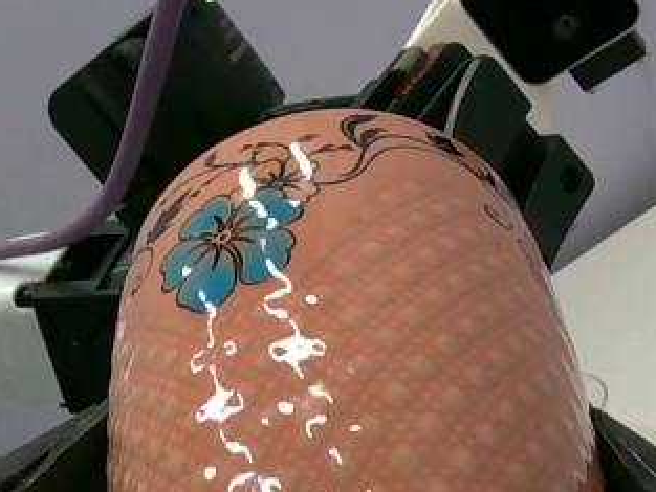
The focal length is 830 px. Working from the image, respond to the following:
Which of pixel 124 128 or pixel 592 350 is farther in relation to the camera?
pixel 592 350

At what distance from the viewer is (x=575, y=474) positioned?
0.329ft

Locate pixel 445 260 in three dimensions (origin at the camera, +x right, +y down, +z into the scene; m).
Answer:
(0.016, 0.002, 0.111)

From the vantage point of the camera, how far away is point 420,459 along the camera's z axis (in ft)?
0.292

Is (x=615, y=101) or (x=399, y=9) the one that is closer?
(x=399, y=9)

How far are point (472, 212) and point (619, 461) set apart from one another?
0.137 ft

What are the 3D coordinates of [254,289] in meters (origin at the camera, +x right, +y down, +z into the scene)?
(-0.009, 0.006, 0.108)

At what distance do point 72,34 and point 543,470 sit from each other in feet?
2.240

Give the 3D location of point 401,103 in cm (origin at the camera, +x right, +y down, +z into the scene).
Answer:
(2.1, -4.0, 23.6)

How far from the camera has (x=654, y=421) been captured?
63.1 cm

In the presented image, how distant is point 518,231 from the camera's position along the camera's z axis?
0.425ft

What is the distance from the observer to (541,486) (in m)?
0.093

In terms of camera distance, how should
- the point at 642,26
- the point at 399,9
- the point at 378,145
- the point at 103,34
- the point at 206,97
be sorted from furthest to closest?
1. the point at 642,26
2. the point at 399,9
3. the point at 103,34
4. the point at 206,97
5. the point at 378,145

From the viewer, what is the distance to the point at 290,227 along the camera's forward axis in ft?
0.375

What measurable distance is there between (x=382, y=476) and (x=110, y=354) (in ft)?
0.813

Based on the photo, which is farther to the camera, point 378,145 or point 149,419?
point 378,145

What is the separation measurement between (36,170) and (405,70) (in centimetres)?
54.9

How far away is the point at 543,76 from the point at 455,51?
4.1 centimetres

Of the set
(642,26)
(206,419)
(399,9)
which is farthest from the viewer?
(642,26)

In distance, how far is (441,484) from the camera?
0.287ft

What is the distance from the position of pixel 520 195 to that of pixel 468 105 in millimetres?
30

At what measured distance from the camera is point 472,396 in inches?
3.78

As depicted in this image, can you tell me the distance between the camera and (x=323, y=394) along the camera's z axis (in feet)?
0.311
